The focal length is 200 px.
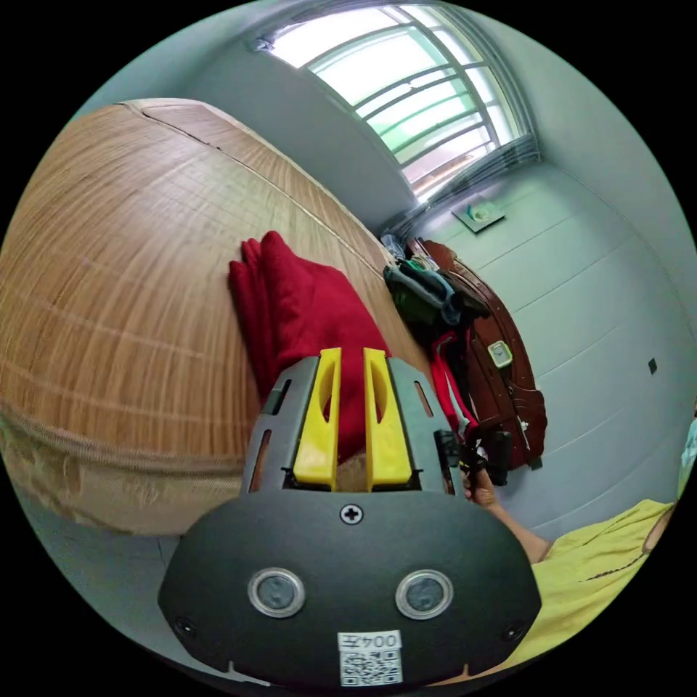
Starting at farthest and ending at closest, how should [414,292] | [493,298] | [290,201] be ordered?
1. [493,298]
2. [414,292]
3. [290,201]

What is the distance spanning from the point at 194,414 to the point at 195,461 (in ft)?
0.163

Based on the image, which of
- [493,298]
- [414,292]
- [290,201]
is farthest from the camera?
[493,298]

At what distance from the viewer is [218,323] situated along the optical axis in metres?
0.243

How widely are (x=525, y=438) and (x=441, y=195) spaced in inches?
114.19

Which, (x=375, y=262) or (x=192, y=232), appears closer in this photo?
(x=192, y=232)

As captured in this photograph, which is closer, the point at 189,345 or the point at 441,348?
the point at 189,345

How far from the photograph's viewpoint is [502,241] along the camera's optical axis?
5.682 feet

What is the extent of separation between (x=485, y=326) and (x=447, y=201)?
1.889 m

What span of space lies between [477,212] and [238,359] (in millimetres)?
3084

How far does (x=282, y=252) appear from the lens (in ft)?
0.911

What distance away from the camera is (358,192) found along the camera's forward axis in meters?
1.958

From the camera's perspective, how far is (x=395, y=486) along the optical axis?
0.062 meters

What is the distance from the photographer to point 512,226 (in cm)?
164.1

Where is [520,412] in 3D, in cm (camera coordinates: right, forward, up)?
(137.0, 126.4, -45.2)

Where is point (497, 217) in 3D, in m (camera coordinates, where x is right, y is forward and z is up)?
(1.804, 1.764, 1.685)

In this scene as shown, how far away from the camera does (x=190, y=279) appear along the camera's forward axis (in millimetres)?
226

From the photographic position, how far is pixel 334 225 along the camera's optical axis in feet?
3.087

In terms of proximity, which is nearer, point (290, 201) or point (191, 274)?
point (191, 274)

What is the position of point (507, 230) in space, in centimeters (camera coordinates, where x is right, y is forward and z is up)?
(183.5, 168.6, 145.2)

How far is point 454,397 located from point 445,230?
2333 mm

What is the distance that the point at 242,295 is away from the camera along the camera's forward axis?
0.860ft

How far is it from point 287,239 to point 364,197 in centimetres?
223.4
